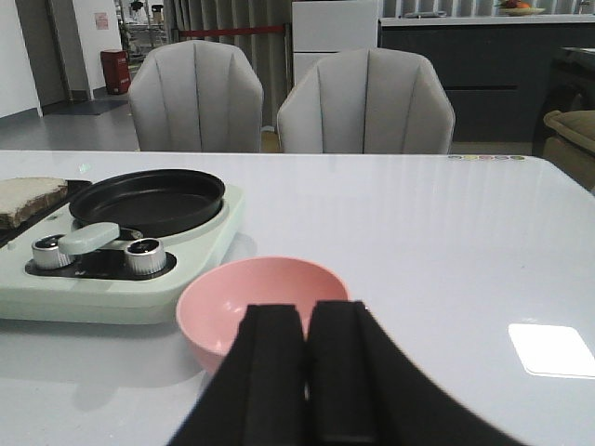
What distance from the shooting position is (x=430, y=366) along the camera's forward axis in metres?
0.36

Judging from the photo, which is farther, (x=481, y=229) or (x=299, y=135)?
(x=299, y=135)

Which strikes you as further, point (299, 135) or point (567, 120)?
point (567, 120)

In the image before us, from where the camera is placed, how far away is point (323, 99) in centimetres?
131.6

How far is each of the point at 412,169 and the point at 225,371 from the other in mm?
758

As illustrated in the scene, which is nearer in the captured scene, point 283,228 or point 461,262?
point 461,262

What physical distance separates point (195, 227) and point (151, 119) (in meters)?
1.34

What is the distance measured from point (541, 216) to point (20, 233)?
62.4 centimetres

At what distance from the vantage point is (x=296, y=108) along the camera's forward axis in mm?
1279

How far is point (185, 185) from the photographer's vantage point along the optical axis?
0.57 meters

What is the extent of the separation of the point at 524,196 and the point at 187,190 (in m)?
0.48

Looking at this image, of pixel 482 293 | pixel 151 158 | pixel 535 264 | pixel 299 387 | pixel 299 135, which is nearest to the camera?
pixel 299 387

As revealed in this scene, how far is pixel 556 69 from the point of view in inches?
77.46

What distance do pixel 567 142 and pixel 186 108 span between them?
1.32 meters

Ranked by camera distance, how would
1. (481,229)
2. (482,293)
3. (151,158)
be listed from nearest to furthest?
(482,293)
(481,229)
(151,158)

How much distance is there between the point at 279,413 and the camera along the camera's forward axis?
3.05 inches

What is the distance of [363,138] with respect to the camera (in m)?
1.34

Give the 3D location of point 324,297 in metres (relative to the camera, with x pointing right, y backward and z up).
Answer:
(0.025, -0.382, -0.071)

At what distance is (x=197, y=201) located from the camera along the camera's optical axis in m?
0.55

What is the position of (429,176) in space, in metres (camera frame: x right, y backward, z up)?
(0.227, -0.774, 0.061)

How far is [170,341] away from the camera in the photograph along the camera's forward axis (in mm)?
399

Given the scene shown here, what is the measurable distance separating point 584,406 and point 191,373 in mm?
289

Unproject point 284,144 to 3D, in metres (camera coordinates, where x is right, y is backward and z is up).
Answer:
(-0.031, -1.277, 0.190)
